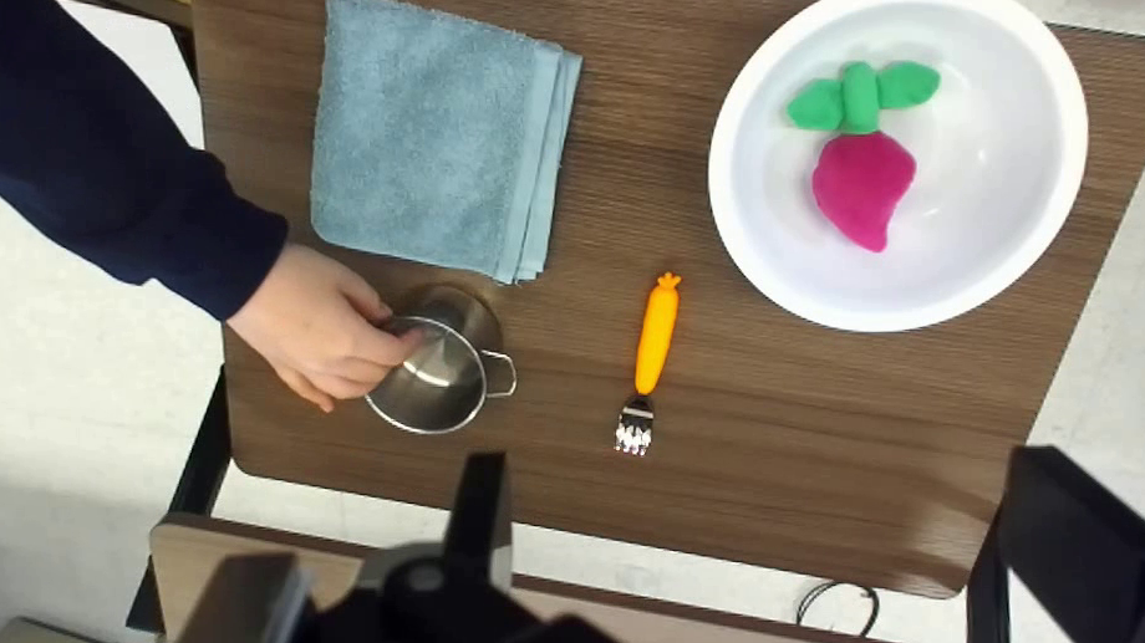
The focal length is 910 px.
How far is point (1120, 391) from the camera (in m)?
1.39
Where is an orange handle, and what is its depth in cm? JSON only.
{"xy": [661, 299], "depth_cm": 64.4}
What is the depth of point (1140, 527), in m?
0.13
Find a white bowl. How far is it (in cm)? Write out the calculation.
Pixel: (993, 137)
Edges: (710, 154), (1085, 154)
Size in pixels = 1085 - 710 = 375 px
Real size ≈ 20.9 cm
Depth = focal length · real size / size in pixels = 910 · 20.9 / 375 = 50.7 cm
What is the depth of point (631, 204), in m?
0.63
